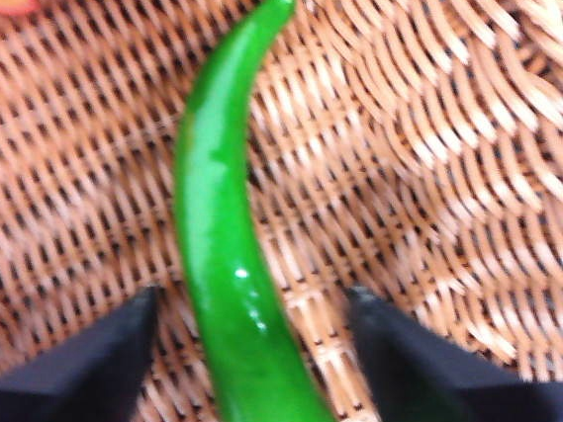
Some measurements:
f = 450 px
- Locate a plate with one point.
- Can't see any plate
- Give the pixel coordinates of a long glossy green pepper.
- column 227, row 266
